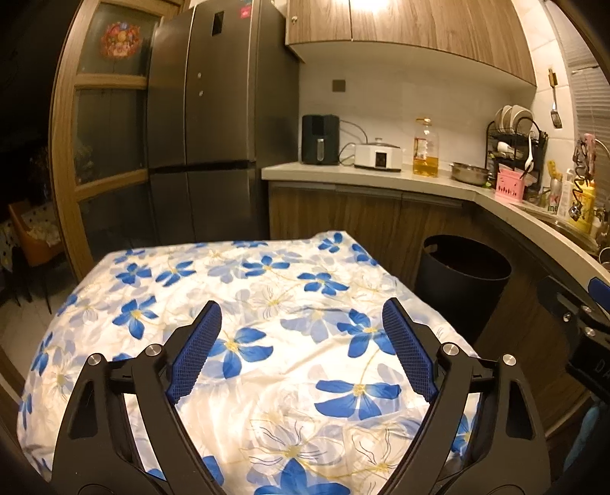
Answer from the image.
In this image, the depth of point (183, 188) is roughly 42 inches.
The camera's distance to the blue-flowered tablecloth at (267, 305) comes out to 15 inches.
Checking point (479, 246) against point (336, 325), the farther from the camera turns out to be point (479, 246).
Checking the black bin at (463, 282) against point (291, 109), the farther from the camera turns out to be point (291, 109).
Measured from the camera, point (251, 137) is 36 inches away.
